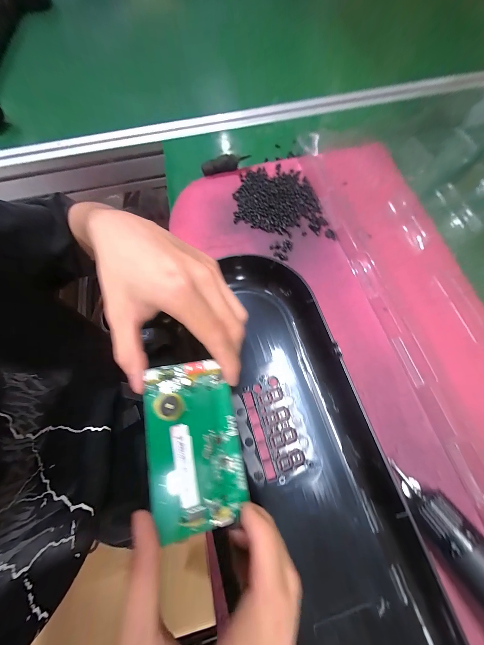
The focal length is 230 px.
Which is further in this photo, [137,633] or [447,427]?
[447,427]

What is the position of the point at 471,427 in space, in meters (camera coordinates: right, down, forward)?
(0.211, 0.097, 0.212)

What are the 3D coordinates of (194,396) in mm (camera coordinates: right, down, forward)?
(-35, 55, 171)

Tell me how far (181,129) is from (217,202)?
18.2 cm

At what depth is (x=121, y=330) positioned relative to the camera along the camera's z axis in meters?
0.16

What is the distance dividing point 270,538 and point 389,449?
148 mm

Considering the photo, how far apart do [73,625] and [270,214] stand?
2.331ft

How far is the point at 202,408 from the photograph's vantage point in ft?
0.56

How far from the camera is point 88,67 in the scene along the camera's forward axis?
68.0 centimetres

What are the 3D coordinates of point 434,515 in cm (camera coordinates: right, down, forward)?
(14.8, 14.9, 17.8)

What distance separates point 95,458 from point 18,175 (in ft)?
1.62

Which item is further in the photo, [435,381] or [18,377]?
[18,377]

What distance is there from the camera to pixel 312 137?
0.35 metres

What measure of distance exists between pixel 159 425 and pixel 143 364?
0.04 m

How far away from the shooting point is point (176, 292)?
0.14 metres

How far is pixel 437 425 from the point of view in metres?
0.21

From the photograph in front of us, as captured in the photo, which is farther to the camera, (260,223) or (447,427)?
(260,223)

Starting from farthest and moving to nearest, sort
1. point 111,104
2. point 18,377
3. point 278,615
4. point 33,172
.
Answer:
point 111,104 > point 33,172 > point 18,377 > point 278,615

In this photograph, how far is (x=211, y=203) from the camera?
0.32 metres

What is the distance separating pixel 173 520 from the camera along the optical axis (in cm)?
14.5

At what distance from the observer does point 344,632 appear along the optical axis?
0.17 meters

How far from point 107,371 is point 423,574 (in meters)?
0.41

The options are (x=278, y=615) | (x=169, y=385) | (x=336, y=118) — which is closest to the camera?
(x=278, y=615)
